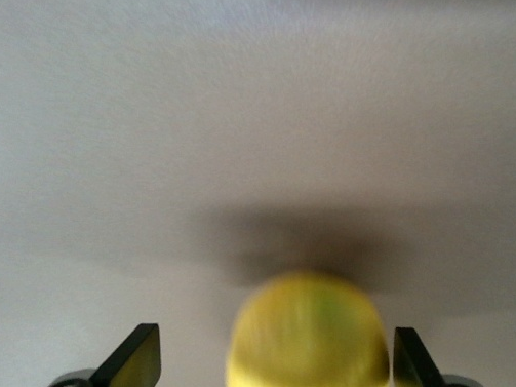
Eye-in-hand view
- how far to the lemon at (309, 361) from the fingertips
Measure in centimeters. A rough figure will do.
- 4 cm, roughly.
